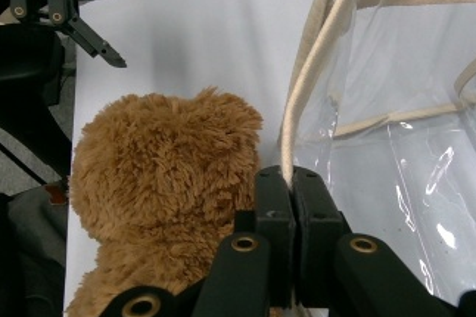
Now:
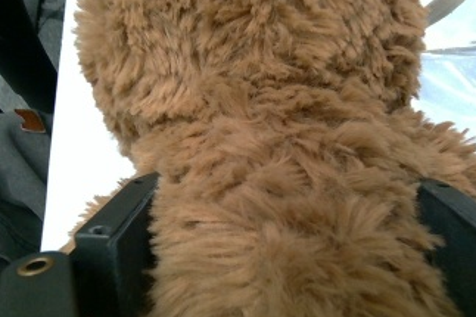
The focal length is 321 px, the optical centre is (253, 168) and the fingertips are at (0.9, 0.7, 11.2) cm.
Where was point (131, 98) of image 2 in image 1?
[95, 228]
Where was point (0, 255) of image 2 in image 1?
[42, 297]
